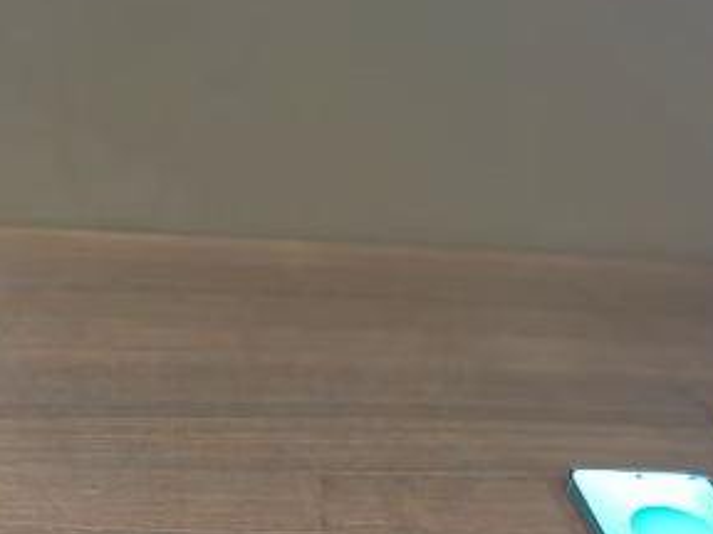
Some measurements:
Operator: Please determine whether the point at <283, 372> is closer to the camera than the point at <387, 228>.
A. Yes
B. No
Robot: A
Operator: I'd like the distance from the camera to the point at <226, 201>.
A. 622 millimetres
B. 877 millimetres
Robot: A
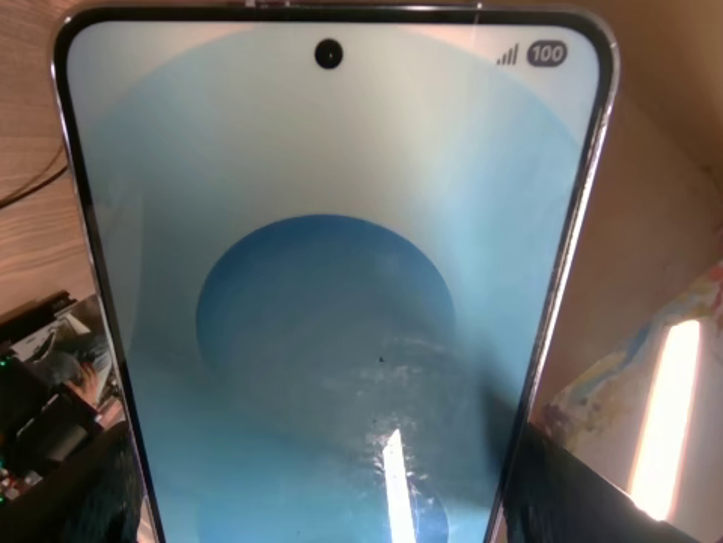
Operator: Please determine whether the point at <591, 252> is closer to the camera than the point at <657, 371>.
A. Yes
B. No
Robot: A
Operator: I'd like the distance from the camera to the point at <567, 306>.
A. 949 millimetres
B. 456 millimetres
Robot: A
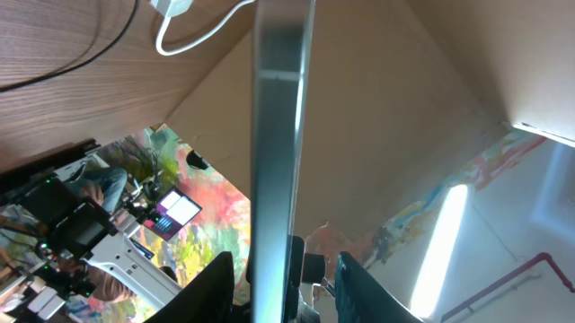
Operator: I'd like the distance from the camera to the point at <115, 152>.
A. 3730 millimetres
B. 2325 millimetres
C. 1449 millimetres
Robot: B
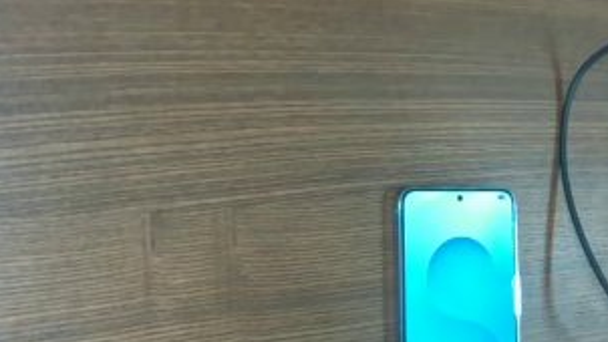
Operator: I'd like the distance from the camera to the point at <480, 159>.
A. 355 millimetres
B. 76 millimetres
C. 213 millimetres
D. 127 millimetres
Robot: A
